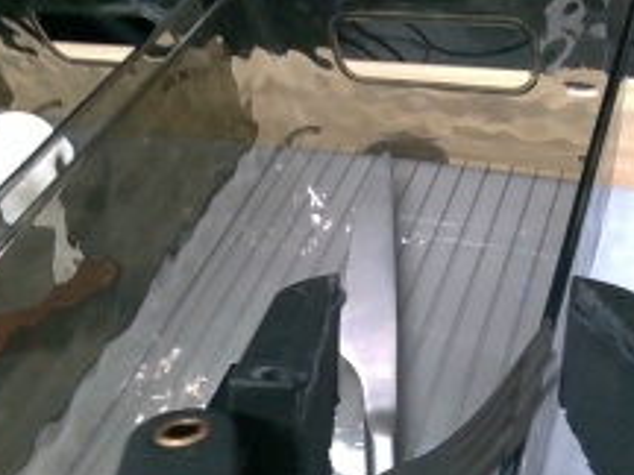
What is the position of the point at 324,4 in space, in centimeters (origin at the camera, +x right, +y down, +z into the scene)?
(0.4, -9.1, 25.6)

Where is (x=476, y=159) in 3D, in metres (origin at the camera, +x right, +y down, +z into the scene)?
(0.069, -0.033, 0.271)

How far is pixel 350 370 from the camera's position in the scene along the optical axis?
8.50 inches

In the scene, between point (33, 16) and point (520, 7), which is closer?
point (520, 7)

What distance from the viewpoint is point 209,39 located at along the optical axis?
25.9 centimetres

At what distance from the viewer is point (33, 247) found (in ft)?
0.69

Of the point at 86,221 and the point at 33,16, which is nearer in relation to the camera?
the point at 86,221

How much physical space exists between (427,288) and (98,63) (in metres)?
0.21

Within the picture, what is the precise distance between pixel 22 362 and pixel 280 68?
15.6 cm

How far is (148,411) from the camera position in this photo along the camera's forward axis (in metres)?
0.23

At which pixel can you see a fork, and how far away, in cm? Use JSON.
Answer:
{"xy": [459, 461], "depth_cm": 10.8}

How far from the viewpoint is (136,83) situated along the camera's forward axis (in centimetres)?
24.1

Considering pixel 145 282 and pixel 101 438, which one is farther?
pixel 145 282

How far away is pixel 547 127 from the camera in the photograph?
9.82 inches

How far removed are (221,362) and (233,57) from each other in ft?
0.41

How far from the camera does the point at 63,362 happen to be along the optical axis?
0.22 meters

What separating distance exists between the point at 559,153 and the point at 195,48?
0.15 metres

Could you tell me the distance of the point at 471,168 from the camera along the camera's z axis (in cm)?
27.0
